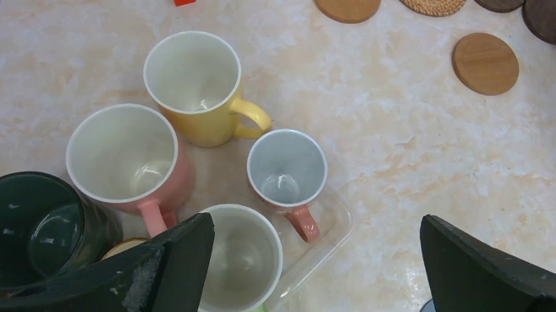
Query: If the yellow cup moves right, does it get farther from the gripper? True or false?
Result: False.
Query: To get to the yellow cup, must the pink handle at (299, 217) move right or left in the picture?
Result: left
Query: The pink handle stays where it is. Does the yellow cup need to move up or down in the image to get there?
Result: down
